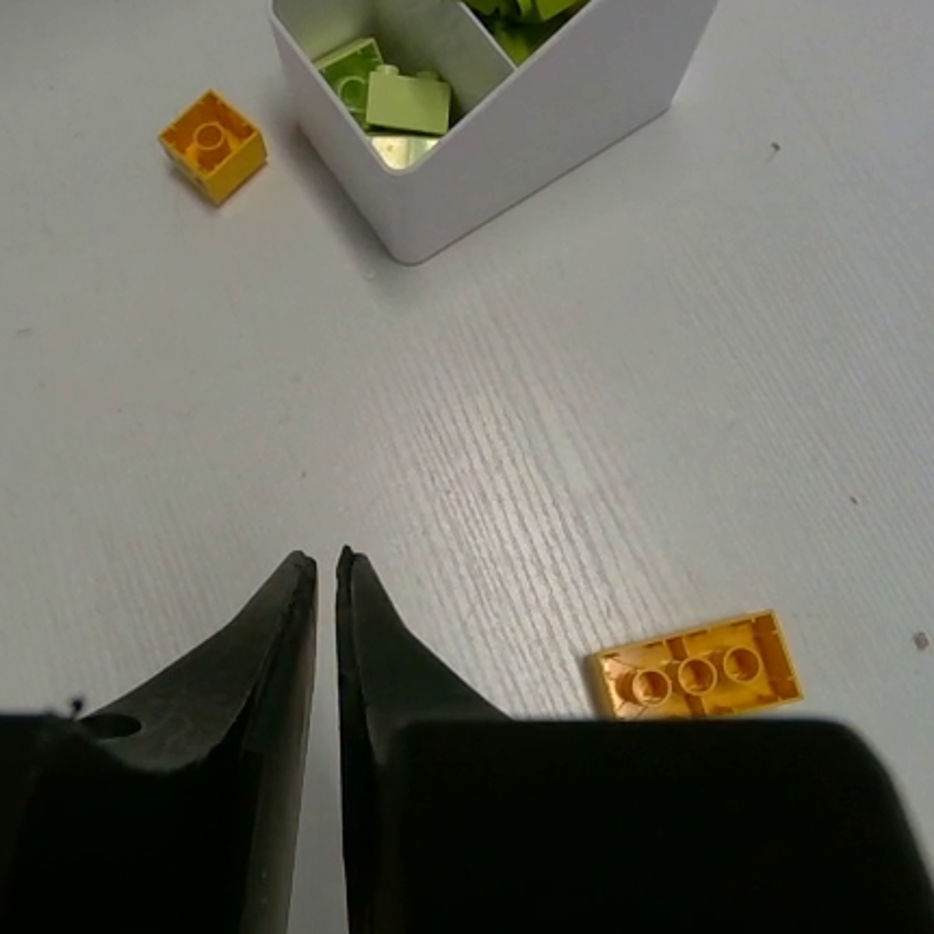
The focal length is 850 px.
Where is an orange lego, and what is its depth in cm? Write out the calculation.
Position in the image: (731, 666)
Endpoints: (597, 699), (787, 654)
Size in pixels = sqrt((787 - 597)^2 + (699 - 654)^2) = 195 px
True size ≈ 6.7 cm
Depth = focal length * true size / size in pixels = 850 * 6.7 / 195 = 29.2 cm
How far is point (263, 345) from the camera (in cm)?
35.6
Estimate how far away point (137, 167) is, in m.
0.380
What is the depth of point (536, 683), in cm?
31.6
